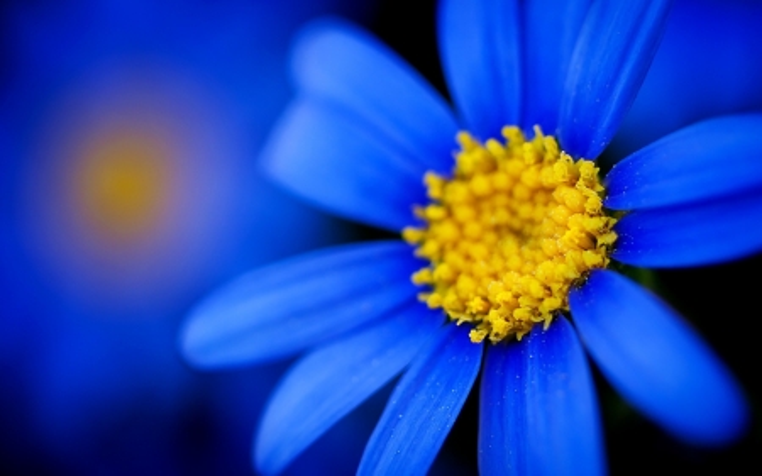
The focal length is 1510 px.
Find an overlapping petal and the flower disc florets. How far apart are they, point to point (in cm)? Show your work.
Overlapping petal: pixel (298, 304), depth ~ 7.7 cm
Flower disc florets: pixel (510, 234), depth ~ 7.6 cm
Gap in the image plane ~ 1.1 cm
Depth gap = 7.7 - 7.6 = 0.1 cm
Distance = sqrt(gap in the image plane**2 + depth gap**2) = sqrt(1.1**2 + 0.1**2) = 1.1 cm
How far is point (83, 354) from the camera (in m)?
0.10
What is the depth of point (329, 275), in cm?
7.8
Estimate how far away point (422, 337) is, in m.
0.07
